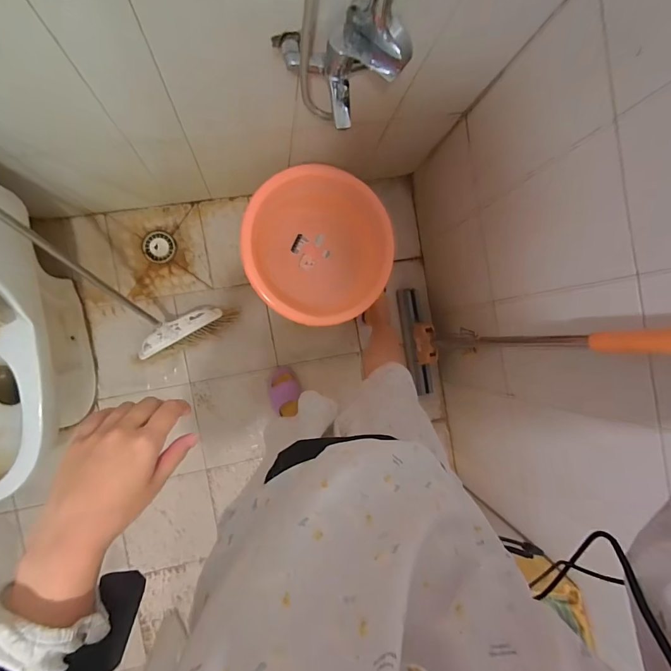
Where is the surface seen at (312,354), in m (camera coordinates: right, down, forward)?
(-0.080, 0.065, 1.276)

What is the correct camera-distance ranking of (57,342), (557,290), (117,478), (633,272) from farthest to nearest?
1. (57,342)
2. (557,290)
3. (633,272)
4. (117,478)

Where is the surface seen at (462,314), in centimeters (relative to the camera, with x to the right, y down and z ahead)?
(37.2, -6.1, 114.3)

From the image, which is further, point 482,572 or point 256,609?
point 482,572

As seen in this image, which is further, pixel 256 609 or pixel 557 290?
pixel 557 290

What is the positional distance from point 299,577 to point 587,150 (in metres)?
0.79

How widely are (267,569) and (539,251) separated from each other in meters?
0.83

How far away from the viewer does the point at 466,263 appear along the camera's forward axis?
1.08m

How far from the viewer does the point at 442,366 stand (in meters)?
1.32

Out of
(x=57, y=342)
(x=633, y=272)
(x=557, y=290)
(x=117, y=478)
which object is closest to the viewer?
(x=117, y=478)

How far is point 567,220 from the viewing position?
752mm

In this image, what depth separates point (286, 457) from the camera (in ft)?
1.65

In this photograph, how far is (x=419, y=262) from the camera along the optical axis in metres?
1.34

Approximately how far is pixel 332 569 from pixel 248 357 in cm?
103.8

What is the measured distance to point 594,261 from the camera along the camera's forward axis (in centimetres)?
70.4

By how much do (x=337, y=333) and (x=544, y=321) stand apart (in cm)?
61.0

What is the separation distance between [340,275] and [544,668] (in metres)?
0.86

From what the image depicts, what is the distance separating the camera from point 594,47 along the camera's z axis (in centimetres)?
63.3

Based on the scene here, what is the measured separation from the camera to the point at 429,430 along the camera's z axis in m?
0.67

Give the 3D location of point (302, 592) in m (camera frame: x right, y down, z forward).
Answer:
(-0.022, 0.167, 0.244)

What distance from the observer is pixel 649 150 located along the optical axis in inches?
23.42

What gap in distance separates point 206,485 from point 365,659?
1136mm

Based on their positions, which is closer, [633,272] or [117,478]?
[117,478]
